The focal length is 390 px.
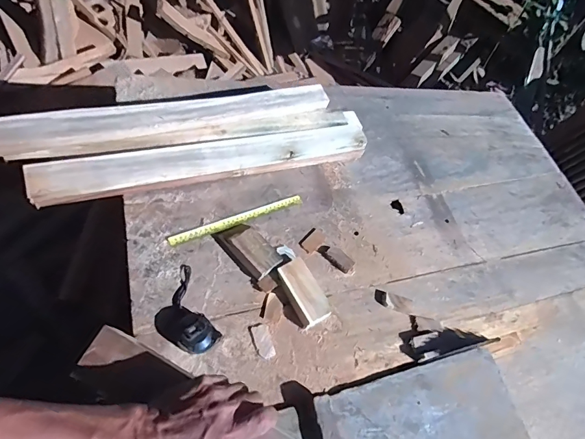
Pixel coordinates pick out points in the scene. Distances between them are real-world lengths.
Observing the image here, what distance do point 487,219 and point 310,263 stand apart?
1.821ft

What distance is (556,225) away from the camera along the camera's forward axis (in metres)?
1.105

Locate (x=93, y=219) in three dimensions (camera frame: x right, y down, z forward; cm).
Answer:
(-60.4, -0.1, 123.4)

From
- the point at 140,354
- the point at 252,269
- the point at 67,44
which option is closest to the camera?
the point at 140,354

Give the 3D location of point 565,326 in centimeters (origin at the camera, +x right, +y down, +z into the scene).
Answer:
(66.8, 26.3, 91.5)

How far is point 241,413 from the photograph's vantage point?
15.35 inches

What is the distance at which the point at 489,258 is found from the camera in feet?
3.179

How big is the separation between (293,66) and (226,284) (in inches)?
73.87

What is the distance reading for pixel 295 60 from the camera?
2313 millimetres

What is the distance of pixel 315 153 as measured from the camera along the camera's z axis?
92.2 centimetres

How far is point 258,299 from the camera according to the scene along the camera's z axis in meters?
0.747

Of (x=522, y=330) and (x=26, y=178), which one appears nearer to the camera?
(x=26, y=178)

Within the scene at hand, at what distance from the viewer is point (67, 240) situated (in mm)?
1226

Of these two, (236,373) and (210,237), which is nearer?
(236,373)

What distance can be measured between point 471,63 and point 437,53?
0.267m

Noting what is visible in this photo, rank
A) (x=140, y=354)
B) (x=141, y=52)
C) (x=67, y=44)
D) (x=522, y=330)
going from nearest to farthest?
(x=140, y=354)
(x=522, y=330)
(x=67, y=44)
(x=141, y=52)

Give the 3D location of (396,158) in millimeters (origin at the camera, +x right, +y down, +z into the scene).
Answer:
(292, -172, 1079)

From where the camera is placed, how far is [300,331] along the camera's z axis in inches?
28.93

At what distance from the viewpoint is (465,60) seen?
8.121 ft

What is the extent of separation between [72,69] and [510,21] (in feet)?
7.838

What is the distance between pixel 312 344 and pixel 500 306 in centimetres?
48.6

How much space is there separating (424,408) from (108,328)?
56.1 cm

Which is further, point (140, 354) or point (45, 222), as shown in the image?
point (45, 222)
